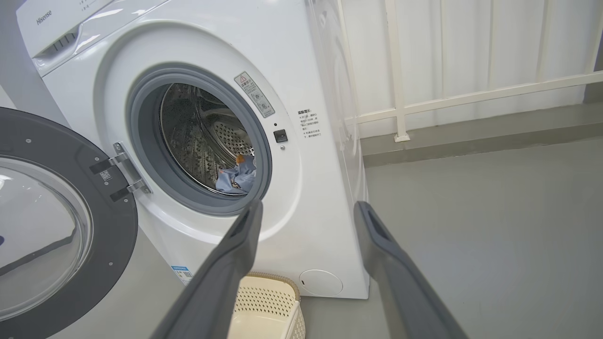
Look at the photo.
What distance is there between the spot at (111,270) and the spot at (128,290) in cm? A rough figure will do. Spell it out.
Forty-three centimetres
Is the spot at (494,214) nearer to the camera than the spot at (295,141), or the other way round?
The spot at (295,141)
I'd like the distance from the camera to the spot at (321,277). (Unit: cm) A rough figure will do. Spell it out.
Fifty-two centimetres
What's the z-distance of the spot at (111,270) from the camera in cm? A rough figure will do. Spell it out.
Fifty centimetres
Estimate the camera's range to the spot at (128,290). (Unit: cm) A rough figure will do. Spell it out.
Eighty-one centimetres
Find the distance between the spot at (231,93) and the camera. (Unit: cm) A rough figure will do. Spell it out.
Thirty-eight centimetres
